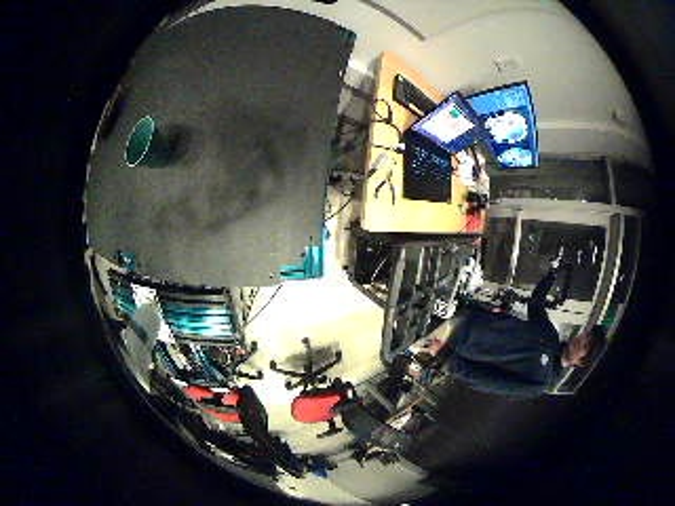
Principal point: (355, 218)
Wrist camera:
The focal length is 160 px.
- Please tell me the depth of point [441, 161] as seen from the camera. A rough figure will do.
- 73 centimetres.
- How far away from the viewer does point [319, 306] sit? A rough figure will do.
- 117 centimetres.
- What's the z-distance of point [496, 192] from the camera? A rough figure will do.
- 192 centimetres.
